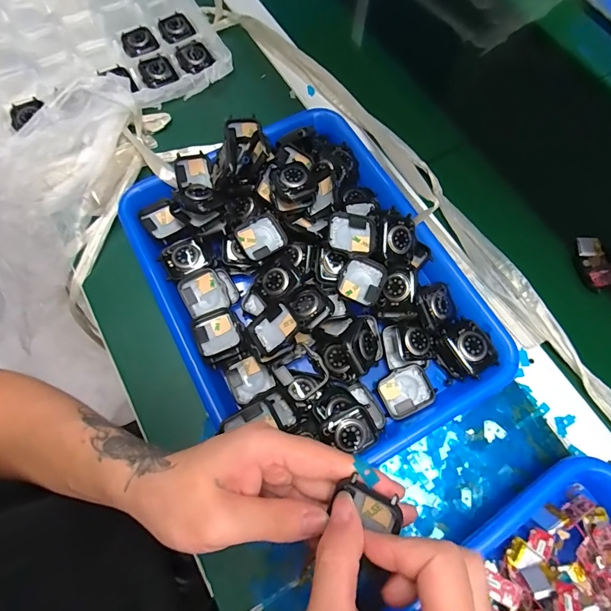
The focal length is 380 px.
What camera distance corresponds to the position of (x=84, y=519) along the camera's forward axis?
0.938ft

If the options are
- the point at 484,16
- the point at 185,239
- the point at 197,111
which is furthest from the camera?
the point at 484,16

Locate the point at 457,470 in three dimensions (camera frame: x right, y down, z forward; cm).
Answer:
(12.5, 13.6, 31.3)

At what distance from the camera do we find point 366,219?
0.342 meters

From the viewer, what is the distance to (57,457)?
254 mm

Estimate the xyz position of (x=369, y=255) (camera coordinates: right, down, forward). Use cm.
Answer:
(5.6, -4.5, 33.6)

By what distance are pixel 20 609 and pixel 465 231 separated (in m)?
0.439

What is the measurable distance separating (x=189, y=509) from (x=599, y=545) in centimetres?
28.6

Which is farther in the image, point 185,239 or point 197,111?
point 197,111

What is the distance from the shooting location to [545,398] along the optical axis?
330mm

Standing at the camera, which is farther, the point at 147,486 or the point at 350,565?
the point at 147,486

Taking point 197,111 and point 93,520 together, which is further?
point 197,111

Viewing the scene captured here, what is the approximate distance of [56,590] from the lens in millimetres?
250

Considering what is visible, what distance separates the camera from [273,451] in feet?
0.678

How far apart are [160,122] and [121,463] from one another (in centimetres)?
36.3

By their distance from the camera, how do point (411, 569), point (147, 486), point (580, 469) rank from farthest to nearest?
point (580, 469) → point (147, 486) → point (411, 569)

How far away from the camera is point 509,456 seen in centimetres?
31.6

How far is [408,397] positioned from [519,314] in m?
0.129

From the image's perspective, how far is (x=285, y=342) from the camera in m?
0.313

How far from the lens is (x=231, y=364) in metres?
0.337

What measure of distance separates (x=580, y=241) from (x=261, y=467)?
369 millimetres

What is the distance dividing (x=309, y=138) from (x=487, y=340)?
0.248 m

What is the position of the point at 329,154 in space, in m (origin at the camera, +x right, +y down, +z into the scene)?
(0.023, -0.149, 0.373)
